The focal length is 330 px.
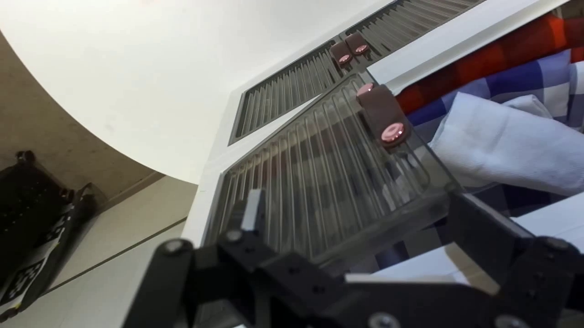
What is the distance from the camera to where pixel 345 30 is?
0.601 metres

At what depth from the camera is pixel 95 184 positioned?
1855 mm

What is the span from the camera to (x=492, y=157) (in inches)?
12.60

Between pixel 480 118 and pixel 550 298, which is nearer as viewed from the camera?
pixel 550 298

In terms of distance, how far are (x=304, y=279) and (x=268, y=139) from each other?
32.0 cm

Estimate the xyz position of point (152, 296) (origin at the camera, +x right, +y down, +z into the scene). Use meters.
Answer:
(-0.037, 0.035, 0.088)

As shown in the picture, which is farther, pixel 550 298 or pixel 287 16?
pixel 287 16

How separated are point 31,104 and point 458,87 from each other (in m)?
1.889

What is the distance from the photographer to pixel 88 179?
183.5cm

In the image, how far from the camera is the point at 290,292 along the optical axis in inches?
3.33

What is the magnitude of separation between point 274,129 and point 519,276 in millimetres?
344

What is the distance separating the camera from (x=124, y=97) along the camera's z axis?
0.696 m

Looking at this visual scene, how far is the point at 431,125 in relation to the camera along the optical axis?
0.374 meters

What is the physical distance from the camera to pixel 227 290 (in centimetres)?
11.5

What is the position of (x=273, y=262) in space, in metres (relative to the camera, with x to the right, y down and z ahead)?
(-0.005, 0.028, 0.096)

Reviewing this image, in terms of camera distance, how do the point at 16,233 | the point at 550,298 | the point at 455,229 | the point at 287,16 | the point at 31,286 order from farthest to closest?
the point at 16,233 > the point at 31,286 > the point at 287,16 > the point at 455,229 > the point at 550,298

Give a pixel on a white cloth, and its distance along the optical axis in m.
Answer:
(511, 141), 0.313 m

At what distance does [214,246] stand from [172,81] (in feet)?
2.084
